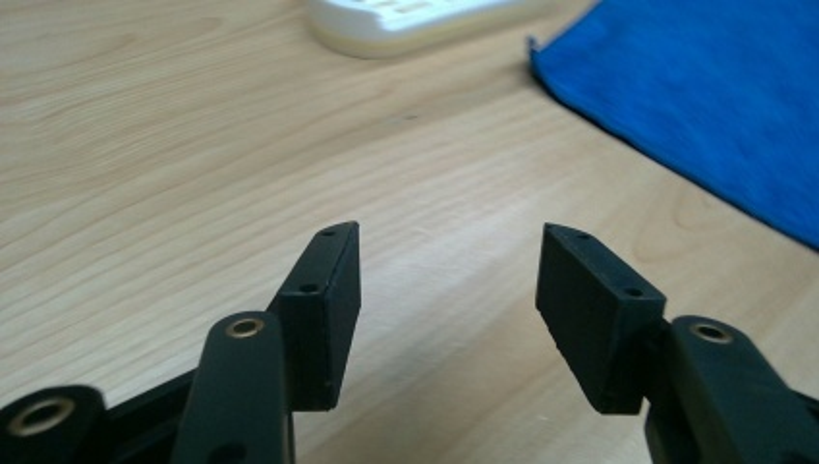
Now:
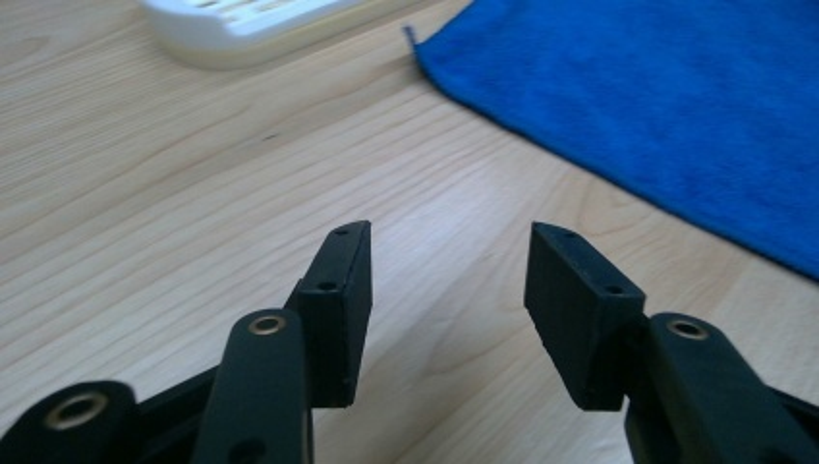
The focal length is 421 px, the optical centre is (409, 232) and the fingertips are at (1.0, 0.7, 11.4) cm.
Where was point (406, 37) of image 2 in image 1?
[525, 45]
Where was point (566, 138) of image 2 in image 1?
[664, 145]
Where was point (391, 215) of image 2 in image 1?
[501, 200]
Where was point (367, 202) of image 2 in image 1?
[485, 184]
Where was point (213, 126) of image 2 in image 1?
[361, 103]
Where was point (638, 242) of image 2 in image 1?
[725, 243]
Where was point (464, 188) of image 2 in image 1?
[575, 178]
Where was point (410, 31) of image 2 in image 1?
[530, 40]
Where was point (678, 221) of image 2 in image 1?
[763, 226]
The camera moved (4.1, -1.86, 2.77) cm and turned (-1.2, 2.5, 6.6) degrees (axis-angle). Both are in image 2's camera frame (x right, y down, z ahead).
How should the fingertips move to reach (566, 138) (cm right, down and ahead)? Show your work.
Match in image 1: (664, 145)
Lens distortion: small
Corrected for the turn = (664, 145) rotated by (1.2, -2.5, -6.6) degrees = (629, 111)
Shift in x = 629 − 566 = 63 px
Pixels from centre = 629 − 409 = 220 px
Depth = (focal length × move right − pixels from centre × move ahead) ÷ shift = (421 × 4.1 − 220 × 2.77) ÷ 63 = (1726.1 − 609.4) ÷ 63 = 1116.7 ÷ 63 = 17.7 cm
Right of the camera = (x − centre x) × depth ÷ focal length = (566 − 409) × 17.7 ÷ 421 = 6.6 cm
Down from the camera = (y − centre y) × depth ÷ focal length = (138 − 232) × 17.7 ÷ 421 = -4.0 cm
Offset = (right, down, depth) − fingertips = (6.6, -4.0, 17.7) − (1.0, 0.7, 11.4) = (5.6, -4.7, 6.3) cm
Would closing now pinch that exact spot? no
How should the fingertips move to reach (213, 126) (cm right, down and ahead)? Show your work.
Match in image 1: (361, 103)
Lens distortion: small
Corrected for the turn = (361, 103) rotated by (1.2, -2.5, -6.6) degrees = (327, 100)
Shift in x = 327 − 213 = 114 px
Pixels from centre = 327 − 409 = -82 px
Depth = (focal length × move right − pixels from centre × move ahead) ÷ shift = (421 × 4.1 − (-82) × 2.77) ÷ 114 = (1726.1 − (-227.14)) ÷ 114 = 1953.24 ÷ 114 = 17.1 cm
Right of the camera = (x − centre x) × depth ÷ focal length = (213 − 409) × 17.1 ÷ 421 = -8.0 cm
Down from the camera = (y − centre y) × depth ÷ focal length = (126 − 232) × 17.1 ÷ 421 = -4.3 cm
Offset = (right, down, depth) − fingertips = (-8.0, -4.3, 17.1) − (1.0, 0.7, 11.4) = (-9.0, -5.0, 5.7) cm
Would closing now pinch that exact spot? no
